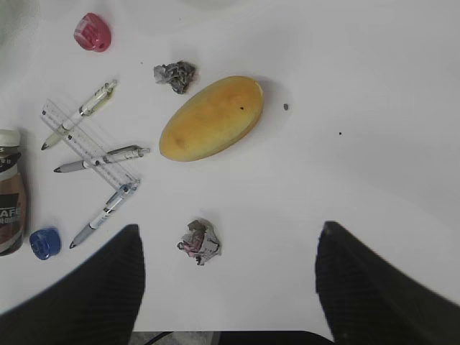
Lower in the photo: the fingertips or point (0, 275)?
In the photo, point (0, 275) appears lower than the fingertips.
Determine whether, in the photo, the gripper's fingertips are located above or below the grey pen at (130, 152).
The gripper's fingertips appear below the grey pen at (130, 152) in the photo.
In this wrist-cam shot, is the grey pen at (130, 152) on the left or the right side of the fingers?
Left for the grey pen at (130, 152).
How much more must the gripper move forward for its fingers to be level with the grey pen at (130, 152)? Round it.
29 cm ahead.
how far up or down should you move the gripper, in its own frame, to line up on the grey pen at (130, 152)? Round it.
Move the gripper 9 cm down.
